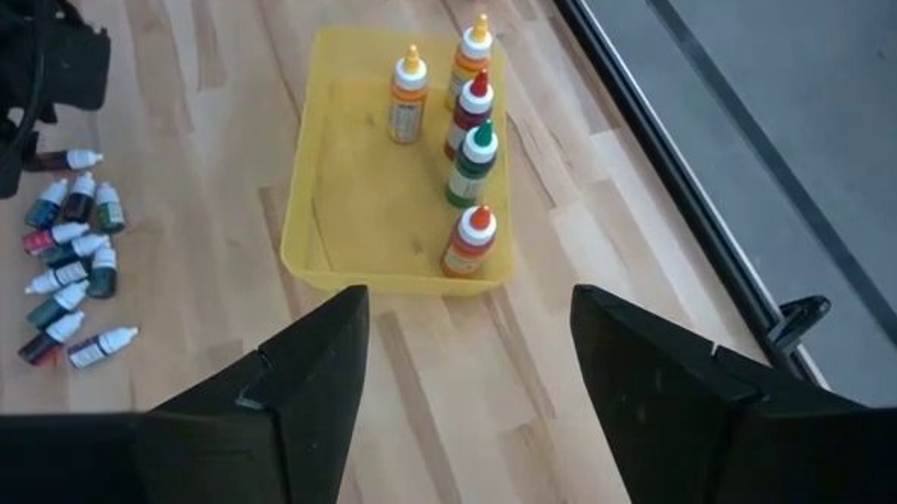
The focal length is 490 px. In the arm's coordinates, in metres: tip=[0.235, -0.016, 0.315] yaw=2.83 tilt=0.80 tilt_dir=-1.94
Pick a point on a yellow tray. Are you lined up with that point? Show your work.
Yellow tray: pixel (361, 231)
Going straight down, the gripper lands at: (423, 415)
Offset right in the image ≈ -0.060 m
Offset up in the image ≈ 0.163 m
Image right, in the arm's axes = (cos(yaw), sin(yaw)) = (cos(2.83), sin(2.83)) = (-0.952, 0.307)
Image up, in the arm's axes = (-sin(yaw), cos(yaw)) = (-0.307, -0.952)
Move = offset right · image right + offset up · image up = -0.060 · (-0.952, 0.307) + 0.163 · (-0.307, -0.952) = (0.007, -0.174) m
Goal = tip + move = (0.235, -0.016) + (0.007, -0.174) = (0.242, -0.190) m
Distance to move = √(0.007² + (-0.174)²) = 0.174 m
Lined up (within 0.02 m)? 0.174 ≥ 0.02, so no
